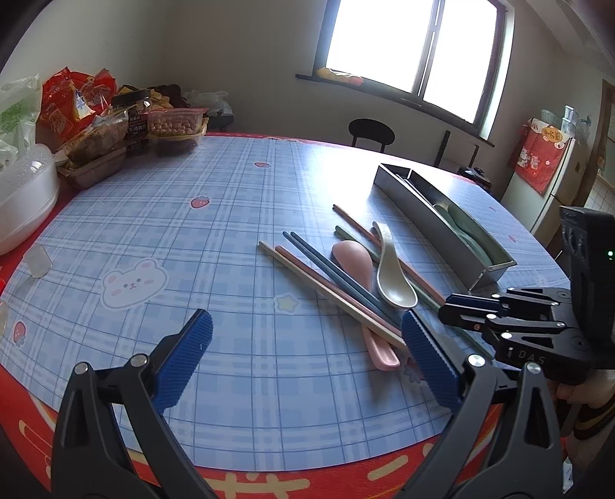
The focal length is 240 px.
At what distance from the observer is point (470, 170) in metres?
1.191

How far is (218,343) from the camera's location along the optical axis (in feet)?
0.469

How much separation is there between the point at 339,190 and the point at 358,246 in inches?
6.13

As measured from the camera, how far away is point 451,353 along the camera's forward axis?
68 mm

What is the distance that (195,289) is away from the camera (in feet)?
0.570

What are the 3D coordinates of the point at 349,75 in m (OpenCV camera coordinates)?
(0.229, -0.930, 1.026)

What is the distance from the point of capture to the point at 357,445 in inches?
4.04

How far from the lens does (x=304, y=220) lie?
0.279m

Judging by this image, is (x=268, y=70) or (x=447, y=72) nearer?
(x=268, y=70)

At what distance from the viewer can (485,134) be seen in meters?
1.318

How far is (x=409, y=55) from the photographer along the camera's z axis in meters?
1.038

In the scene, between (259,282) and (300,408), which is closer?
(300,408)

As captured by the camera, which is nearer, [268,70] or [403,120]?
[268,70]

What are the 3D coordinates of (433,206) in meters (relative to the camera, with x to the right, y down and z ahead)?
(0.205, -0.065, 0.342)

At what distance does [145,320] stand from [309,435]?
0.453 ft

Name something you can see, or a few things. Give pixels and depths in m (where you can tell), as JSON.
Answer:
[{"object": "black chair", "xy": [371, 133], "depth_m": 1.088}, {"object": "spoons", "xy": [388, 269], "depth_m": 0.214}, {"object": "white lidded bowl", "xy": [19, 200]}]

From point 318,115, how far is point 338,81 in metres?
0.232

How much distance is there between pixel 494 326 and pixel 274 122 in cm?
129.4
